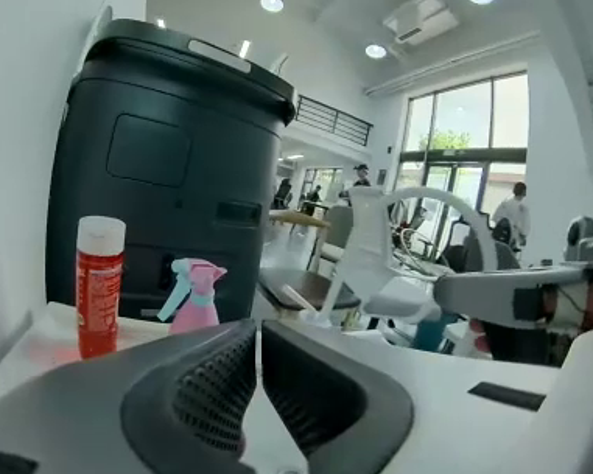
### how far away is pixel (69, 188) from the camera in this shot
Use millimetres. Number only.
312

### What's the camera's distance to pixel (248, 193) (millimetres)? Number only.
552

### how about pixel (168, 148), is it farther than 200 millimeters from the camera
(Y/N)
Y

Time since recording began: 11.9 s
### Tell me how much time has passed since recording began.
11.9 s have passed since recording began.

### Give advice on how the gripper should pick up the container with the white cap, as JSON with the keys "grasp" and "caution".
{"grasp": "Close the jaws around the middle of the body, keeping it upright", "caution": "Avoid lifting it by the cap, which might come off"}

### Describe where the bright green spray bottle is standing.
The spray bottle isn't bright green; it's pink with a light blue trigger, and it stands in front of the large dark bin-like container.

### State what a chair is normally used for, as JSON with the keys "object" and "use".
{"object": "chair", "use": "sitting on"}

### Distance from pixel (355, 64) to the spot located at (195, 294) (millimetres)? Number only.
7464

